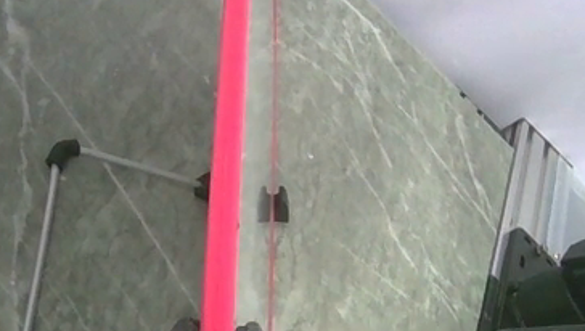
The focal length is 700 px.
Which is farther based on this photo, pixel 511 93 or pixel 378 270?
pixel 511 93

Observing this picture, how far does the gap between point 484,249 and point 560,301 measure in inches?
3.89

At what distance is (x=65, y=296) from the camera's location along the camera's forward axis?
1.251ft

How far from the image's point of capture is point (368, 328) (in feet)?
1.722

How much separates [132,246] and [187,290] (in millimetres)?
45

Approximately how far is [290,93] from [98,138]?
202mm

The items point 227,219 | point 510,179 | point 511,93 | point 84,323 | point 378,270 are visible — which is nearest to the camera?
point 227,219

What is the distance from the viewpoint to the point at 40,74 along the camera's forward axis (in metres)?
0.448

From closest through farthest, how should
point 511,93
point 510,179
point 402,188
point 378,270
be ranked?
point 378,270
point 402,188
point 510,179
point 511,93

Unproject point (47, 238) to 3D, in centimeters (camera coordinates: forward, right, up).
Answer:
(39.2, -14.2, -4.2)

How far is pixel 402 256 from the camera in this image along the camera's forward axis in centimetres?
59.2

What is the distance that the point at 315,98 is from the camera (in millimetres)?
625

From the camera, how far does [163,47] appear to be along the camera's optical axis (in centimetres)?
53.4

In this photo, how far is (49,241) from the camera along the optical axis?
0.393m

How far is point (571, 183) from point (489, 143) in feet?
0.479

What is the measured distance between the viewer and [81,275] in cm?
39.5

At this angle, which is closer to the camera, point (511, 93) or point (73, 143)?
point (73, 143)

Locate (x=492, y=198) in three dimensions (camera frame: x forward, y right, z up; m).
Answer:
(0.735, 0.207, -0.036)

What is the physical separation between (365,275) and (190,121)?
7.21 inches

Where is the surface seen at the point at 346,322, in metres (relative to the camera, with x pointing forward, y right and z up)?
(0.512, 0.040, -0.117)

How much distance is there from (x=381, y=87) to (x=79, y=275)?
40.0 cm

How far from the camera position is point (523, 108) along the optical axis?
0.853 metres

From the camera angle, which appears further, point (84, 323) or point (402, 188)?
point (402, 188)
